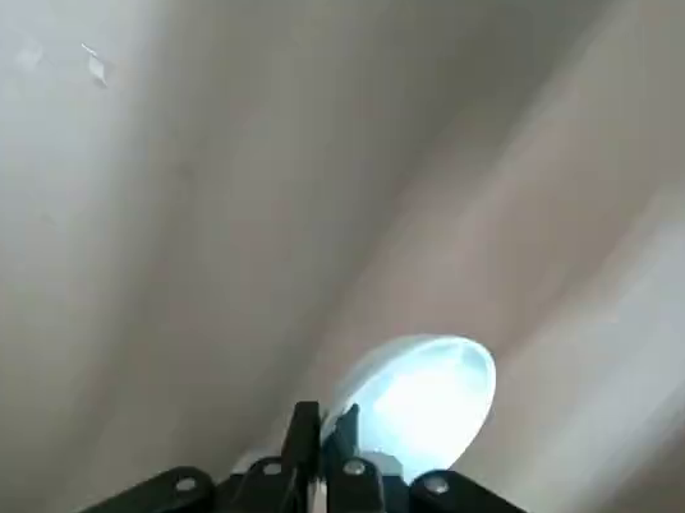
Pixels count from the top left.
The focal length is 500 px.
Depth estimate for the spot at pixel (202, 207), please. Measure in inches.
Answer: ~13.5in
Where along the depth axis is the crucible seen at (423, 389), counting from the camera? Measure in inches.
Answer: ~6.1in
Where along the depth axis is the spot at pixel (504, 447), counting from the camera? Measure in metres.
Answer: ~0.560m
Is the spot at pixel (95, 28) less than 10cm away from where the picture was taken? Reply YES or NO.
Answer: NO
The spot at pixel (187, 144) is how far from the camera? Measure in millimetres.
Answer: ~319mm
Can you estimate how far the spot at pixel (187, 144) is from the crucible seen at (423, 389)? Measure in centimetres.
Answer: ~23.6cm
